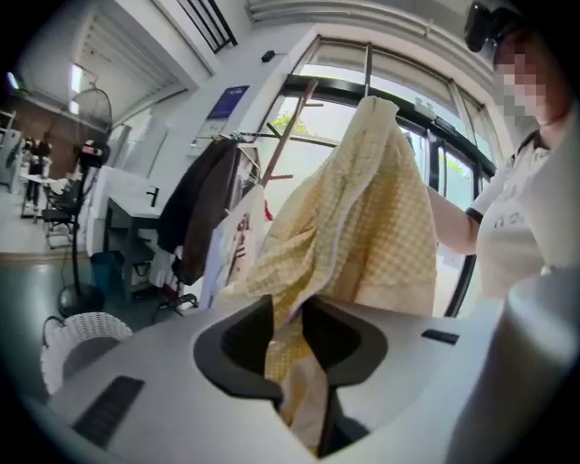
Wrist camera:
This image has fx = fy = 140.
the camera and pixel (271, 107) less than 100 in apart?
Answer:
yes
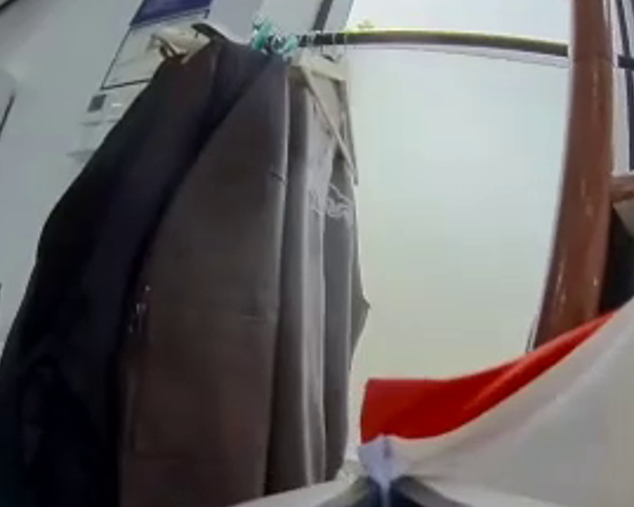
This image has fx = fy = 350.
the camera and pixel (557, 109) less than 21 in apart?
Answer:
no
